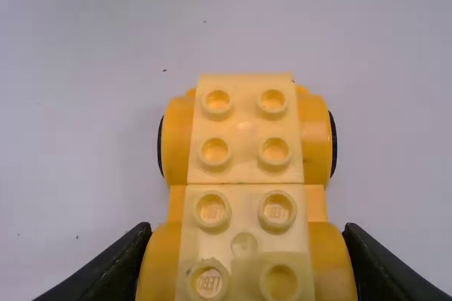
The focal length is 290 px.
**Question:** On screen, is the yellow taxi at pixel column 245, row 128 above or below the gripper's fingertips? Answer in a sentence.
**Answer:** The yellow taxi at pixel column 245, row 128 appears above the gripper's fingertips in the frame.

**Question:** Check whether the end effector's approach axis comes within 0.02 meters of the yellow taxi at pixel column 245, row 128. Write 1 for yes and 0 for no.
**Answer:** 0

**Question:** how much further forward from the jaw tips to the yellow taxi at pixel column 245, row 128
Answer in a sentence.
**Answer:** The forward offset of the yellow taxi at pixel column 245, row 128 from the gripper's fingertips along the gripper's pointing direction is 0.006 meters.

